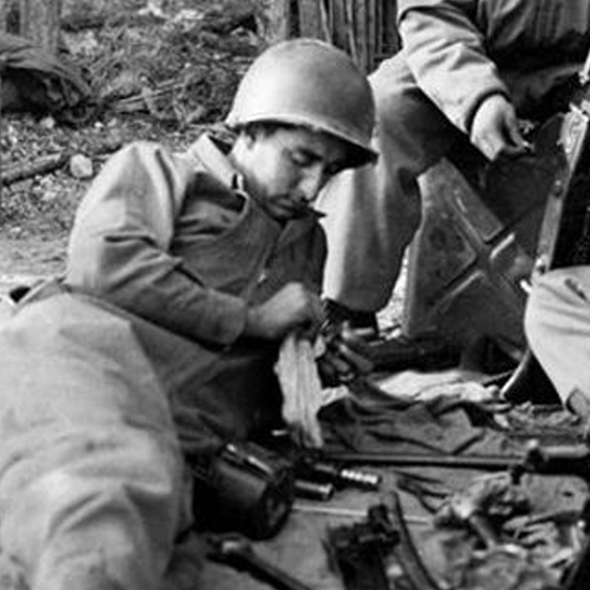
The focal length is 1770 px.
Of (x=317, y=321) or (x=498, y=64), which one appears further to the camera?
(x=498, y=64)

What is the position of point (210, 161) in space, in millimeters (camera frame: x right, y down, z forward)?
(-204, -326, 4306)

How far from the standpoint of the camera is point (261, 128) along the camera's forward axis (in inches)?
167

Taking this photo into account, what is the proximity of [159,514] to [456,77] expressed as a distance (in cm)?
218

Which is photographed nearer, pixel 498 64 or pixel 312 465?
pixel 312 465

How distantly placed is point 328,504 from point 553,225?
43.1 inches

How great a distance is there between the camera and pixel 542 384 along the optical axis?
15.9 feet

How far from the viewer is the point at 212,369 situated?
13.4 ft

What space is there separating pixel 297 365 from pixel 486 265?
4.23 ft

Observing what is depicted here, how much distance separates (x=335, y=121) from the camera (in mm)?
4178

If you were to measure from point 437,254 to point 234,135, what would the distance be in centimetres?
85

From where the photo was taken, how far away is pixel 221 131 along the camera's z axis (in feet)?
17.1

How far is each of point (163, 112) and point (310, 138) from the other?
386cm

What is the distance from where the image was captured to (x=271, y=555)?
3.85m

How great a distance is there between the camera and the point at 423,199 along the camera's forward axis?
5.32m

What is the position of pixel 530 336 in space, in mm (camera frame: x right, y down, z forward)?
(595, 106, 4456)

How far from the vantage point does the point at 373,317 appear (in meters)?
5.42

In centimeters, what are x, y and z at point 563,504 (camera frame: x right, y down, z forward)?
(62, 49, 410)

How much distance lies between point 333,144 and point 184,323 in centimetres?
62

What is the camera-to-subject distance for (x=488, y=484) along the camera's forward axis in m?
4.03

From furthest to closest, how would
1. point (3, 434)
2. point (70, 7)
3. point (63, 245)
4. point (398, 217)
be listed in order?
point (70, 7) > point (63, 245) > point (398, 217) > point (3, 434)

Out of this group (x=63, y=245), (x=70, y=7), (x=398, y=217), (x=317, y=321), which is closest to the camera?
(x=317, y=321)

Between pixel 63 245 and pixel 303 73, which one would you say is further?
pixel 63 245
